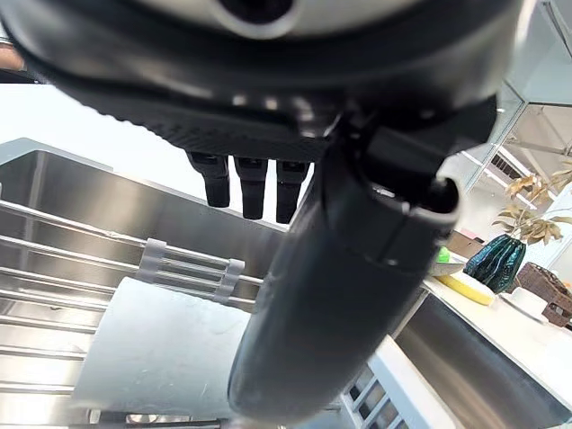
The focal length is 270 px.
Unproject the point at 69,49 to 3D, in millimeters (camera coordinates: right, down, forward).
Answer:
(-35, -27, 46)

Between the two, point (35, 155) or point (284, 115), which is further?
point (35, 155)

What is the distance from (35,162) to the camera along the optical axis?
35.3 cm

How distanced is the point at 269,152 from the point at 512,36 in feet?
0.19

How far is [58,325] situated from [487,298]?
803 millimetres

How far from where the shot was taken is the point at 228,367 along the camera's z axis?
204 mm

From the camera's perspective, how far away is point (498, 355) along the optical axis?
44.4cm

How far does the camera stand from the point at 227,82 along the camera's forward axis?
4.9cm

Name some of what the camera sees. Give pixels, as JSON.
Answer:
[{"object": "cup", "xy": [531, 302]}]

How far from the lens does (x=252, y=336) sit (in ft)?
0.26

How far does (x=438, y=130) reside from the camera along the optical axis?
0.05 m

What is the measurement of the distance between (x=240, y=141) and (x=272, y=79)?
0.03m

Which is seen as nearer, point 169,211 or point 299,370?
point 299,370

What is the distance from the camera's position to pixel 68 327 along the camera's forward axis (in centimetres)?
24.8

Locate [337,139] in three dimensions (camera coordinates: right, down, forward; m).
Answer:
(0.011, -0.016, 0.057)

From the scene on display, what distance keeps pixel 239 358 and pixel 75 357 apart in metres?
0.22

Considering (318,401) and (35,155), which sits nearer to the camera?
(318,401)

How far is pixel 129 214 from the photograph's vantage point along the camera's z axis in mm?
404
